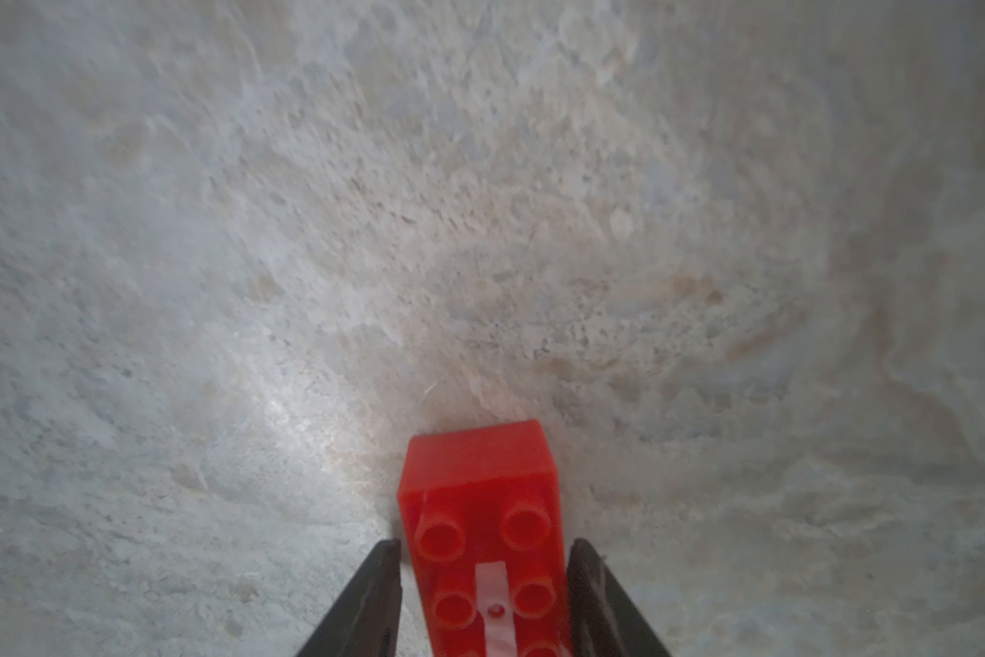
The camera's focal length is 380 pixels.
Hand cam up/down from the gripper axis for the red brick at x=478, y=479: up
